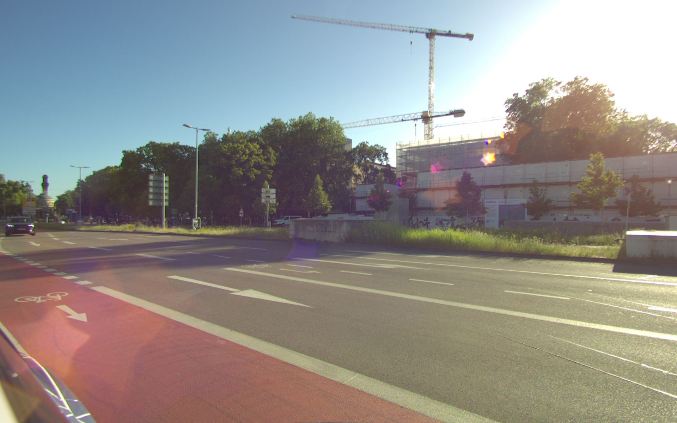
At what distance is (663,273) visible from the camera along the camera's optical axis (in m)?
8.01

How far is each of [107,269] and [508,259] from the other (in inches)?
470

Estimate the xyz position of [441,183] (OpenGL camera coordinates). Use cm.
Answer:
(1605, 386, -5184)

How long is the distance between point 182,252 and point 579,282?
13435mm

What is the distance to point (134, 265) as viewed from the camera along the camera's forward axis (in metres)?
10.8

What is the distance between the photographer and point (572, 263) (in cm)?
978

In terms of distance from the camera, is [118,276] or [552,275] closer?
[552,275]

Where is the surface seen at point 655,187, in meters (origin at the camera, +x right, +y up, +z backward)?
(34.08, 2.31, -37.17)

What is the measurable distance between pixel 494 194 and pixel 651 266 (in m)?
40.7

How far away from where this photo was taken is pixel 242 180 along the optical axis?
67.1m

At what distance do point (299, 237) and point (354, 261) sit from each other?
303 inches

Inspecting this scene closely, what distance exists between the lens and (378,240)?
1544 centimetres

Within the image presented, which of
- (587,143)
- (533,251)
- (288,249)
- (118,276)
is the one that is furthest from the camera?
(587,143)

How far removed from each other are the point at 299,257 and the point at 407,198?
4106 centimetres

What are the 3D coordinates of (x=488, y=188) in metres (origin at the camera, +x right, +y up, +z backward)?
(21.10, 2.94, -47.69)

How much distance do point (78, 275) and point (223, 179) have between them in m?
55.4

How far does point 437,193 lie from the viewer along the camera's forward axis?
171ft

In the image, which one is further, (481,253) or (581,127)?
(581,127)

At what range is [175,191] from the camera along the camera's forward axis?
78081 mm

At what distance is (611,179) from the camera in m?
23.6

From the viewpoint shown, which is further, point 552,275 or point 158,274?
point 158,274

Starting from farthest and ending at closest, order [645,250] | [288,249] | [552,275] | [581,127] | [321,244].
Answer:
[581,127]
[321,244]
[288,249]
[645,250]
[552,275]

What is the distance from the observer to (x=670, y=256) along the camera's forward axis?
9.35 meters
